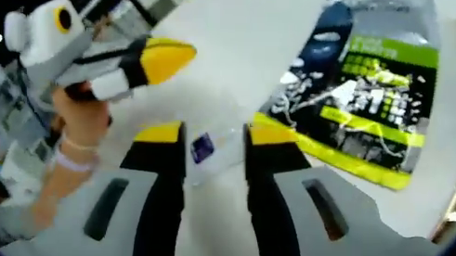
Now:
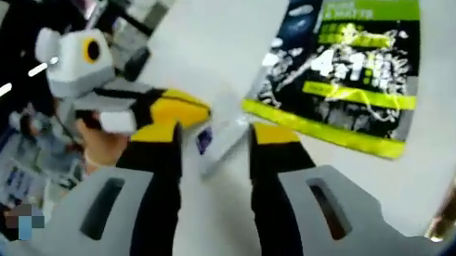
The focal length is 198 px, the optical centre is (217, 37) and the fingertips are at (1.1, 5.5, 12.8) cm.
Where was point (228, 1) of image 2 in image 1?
[248, 11]
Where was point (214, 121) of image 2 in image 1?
[217, 129]
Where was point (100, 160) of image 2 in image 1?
[79, 140]
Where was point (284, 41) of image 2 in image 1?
[306, 62]
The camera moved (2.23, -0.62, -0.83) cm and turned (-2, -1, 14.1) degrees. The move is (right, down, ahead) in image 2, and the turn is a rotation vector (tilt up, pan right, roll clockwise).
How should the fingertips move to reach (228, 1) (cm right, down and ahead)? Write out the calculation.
In image 1: (248, 11)
Lens distortion: small
Corrected for the turn = (248, 11) rotated by (2, 1, -14.1) degrees = (244, -3)
Disparity in x = 244 − 228 = 16 px
Pixels from centre = 244 − 217 = 27 px
Depth = (focal length × move right − pixels from centre × move ahead) ÷ disparity = (198 × 2.23 − 27 × (-0.83)) ÷ 16 = (441.54 − (-22.41)) ÷ 16 = 463.95 ÷ 16 = 29.0 cm
Right of the camera ≈ 1.7 cm
Down from the camera ≈ -5.4 cm
Offset = (right, down, depth) − fingertips = (1.7, -5.4, 29.0) − (1.1, 5.5, 12.8) = (0.6, -10.9, 16.2) cm
If I closed now, would that point be between the fingertips? no
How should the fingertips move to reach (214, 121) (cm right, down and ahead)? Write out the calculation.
In image 1: (217, 129)
Lens distortion: small
Corrected for the turn = (217, 129) rotated by (2, 1, -14.1) degrees = (242, 118)
Disparity in x = 242 − 214 = 28 px
Pixels from centre = 242 − 217 = 25 px
Depth = (focal length × move right − pixels from centre × move ahead) ÷ disparity = (198 × 2.23 − 25 × (-0.83)) ÷ 28 = (441.54 − (-20.75)) ÷ 28 = 462.29 ÷ 28 = 16.5 cm
Right of the camera ≈ -0.2 cm
Down from the camera ≈ 7.5 cm
Offset = (right, down, depth) − fingertips = (-0.2, 7.5, 16.5) − (1.1, 5.5, 12.8) = (-1.3, 2.0, 3.7) cm
If I closed now, would that point be between the fingertips? no
